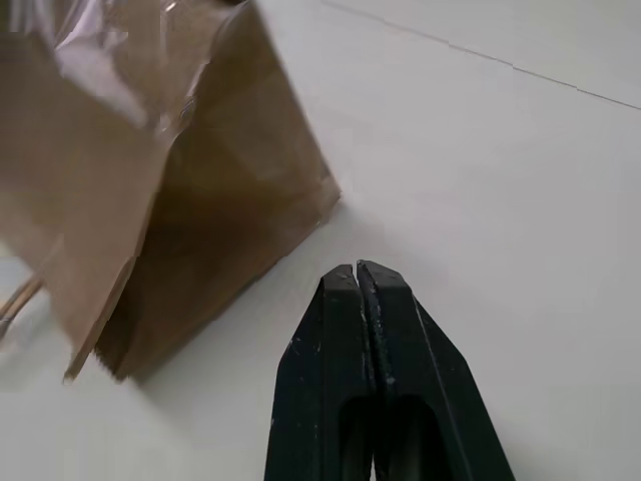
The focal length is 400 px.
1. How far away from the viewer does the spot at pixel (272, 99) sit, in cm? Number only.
13.2
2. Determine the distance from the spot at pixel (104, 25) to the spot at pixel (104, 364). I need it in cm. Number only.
11.1
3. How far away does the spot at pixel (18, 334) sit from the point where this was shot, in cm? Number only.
16.3
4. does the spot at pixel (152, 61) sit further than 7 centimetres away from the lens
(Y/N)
Y
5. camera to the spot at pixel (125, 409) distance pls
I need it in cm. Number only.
14.3
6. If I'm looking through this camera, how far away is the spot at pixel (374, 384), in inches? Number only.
2.4
